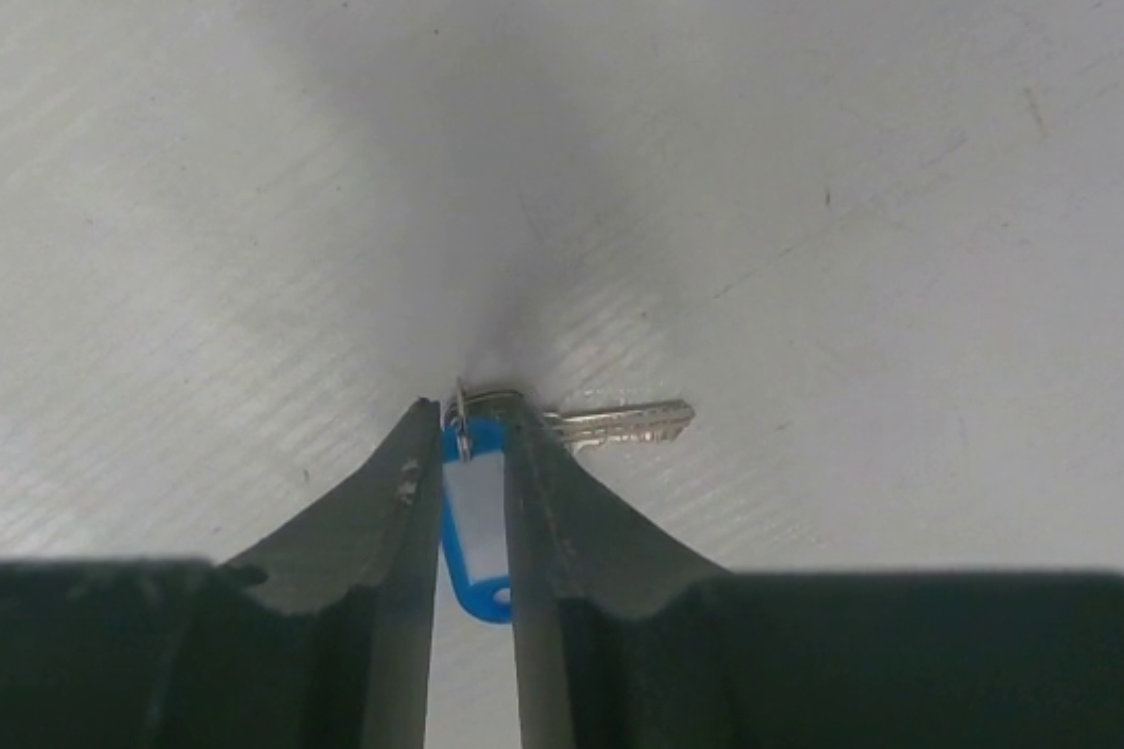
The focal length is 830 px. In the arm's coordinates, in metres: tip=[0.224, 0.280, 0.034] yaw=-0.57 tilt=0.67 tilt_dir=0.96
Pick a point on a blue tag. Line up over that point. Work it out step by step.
Blue tag: pixel (473, 483)
Where the gripper would land: (469, 385)
Error right in the image: about 0.000 m
Error up in the image: about -0.022 m
Image right, in the arm's axes = (cos(yaw), sin(yaw)) = (cos(-0.57), sin(-0.57)) = (0.842, -0.540)
Image up, in the arm's axes = (-sin(yaw), cos(yaw)) = (0.540, 0.842)
Move = error right * image right + error up * image up = 0.000 * (0.842, -0.540) + (-0.022) * (0.540, 0.842) = (-0.012, -0.019) m
New position = tip + move = (0.224, 0.280) + (-0.012, -0.019) = (0.212, 0.261) m
Distance to move = sqrt((-0.012)^2 + (-0.019)^2) = 0.022 m
Already lined up (within 0.02 m)? 0.022 >= 0.02, so no
